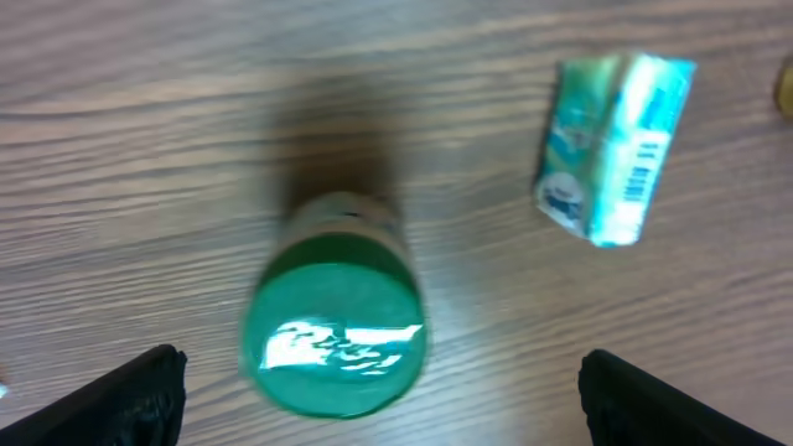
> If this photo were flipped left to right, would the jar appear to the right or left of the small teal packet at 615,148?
right
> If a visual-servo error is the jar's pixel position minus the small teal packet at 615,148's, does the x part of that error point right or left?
left
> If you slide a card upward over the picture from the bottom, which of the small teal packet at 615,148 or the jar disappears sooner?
the jar
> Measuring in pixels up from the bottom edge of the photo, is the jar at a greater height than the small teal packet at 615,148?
no
